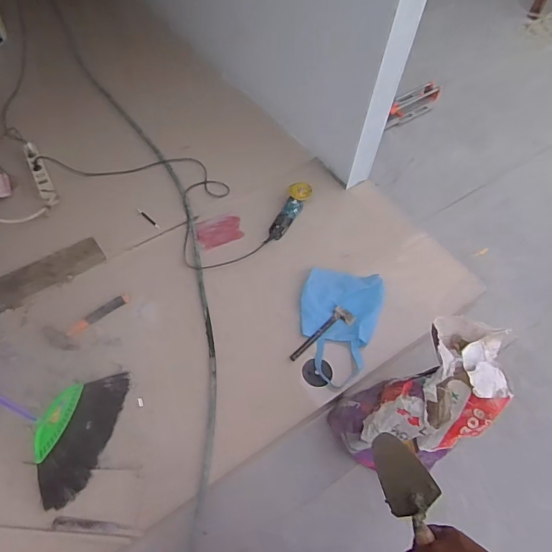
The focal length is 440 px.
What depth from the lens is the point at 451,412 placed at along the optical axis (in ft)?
3.689

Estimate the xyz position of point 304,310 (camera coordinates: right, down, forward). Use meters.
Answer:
(0.098, 0.122, 1.517)

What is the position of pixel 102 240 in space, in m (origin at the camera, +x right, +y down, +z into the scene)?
(-0.650, -0.130, 1.606)

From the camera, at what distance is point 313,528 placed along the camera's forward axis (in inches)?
46.46

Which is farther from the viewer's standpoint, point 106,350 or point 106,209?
point 106,209

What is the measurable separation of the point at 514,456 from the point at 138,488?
3.778ft

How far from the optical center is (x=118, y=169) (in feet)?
5.718

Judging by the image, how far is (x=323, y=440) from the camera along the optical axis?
51.20 inches

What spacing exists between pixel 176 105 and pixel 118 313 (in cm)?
117.0

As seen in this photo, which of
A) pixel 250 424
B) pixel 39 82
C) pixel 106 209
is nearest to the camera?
pixel 250 424

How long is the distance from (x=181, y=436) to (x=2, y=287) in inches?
31.99

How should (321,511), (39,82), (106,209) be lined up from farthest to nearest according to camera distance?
(39,82) → (106,209) → (321,511)

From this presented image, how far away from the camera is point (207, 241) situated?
1.616 meters

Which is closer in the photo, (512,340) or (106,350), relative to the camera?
(106,350)

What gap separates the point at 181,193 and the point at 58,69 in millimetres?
1070

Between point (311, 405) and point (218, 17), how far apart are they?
1836 millimetres

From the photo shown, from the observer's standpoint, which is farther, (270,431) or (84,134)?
(84,134)

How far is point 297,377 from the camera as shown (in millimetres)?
1424

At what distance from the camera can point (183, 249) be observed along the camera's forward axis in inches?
63.49

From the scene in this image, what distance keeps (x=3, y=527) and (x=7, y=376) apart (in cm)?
43.9

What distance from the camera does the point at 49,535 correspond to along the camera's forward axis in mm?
1090

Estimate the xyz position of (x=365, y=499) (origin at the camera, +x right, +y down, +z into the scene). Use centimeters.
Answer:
(25.5, 64.5, 124.4)

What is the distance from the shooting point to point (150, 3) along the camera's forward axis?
234.1 cm
